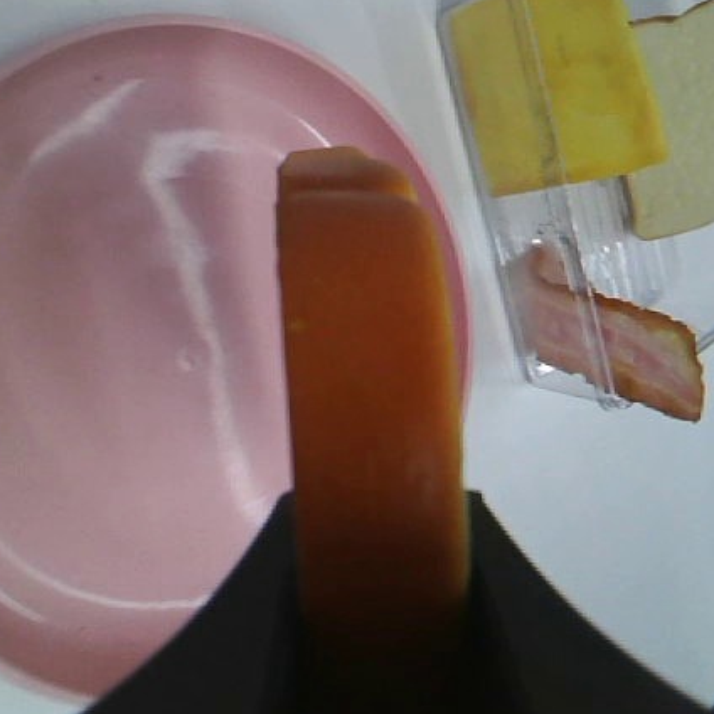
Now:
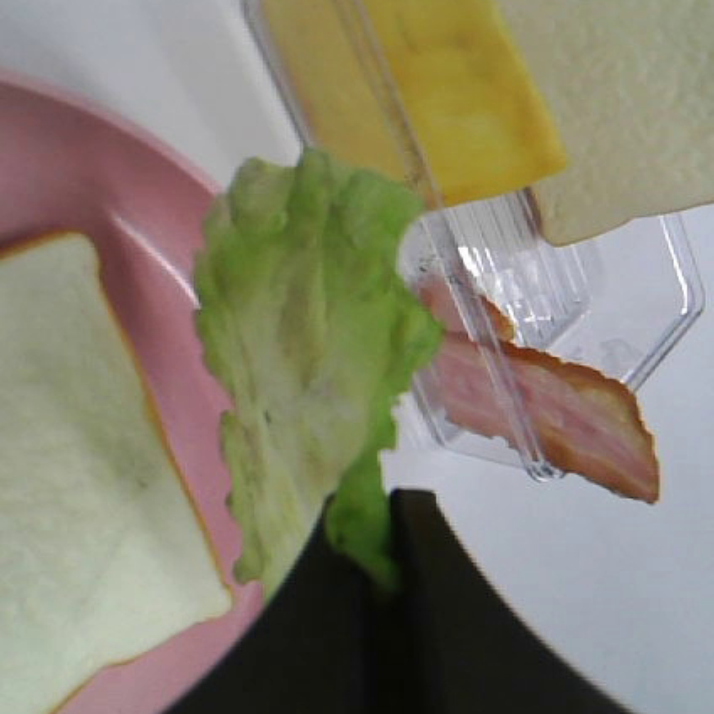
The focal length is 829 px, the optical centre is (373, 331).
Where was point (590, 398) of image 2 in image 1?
[658, 337]
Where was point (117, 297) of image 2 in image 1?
hidden
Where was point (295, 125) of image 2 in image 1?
[458, 113]
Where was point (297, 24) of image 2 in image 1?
[475, 33]
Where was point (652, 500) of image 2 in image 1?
[695, 419]
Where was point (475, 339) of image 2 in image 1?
[574, 289]
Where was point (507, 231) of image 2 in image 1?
[605, 222]
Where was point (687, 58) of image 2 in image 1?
out of view
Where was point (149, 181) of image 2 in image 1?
[366, 131]
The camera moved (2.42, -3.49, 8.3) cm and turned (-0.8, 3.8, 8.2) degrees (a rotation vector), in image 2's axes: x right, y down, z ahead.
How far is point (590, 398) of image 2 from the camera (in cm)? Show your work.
Match in image 1: (658, 337)
Lens distortion: small
Without the rotation = (658, 337) rotated by (0.8, -3.8, -8.2) degrees = (595, 289)
Parallax in y = 289 − 398 = -109 px
Pixels from centre = 289 − 331 = -42 px
Depth = (focal length × move down − pixels from centre × move ahead) ÷ parallax = (829 × (-3.49) − (-42) × 8.3) ÷ (-109) = (-2893.21 − (-348.6)) ÷ (-109) = -2544.61 ÷ (-109) = 23.3 cm
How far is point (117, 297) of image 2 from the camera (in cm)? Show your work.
Match in image 1: hidden, so can't triangulate
Depth by eye ≈ 21.8 cm
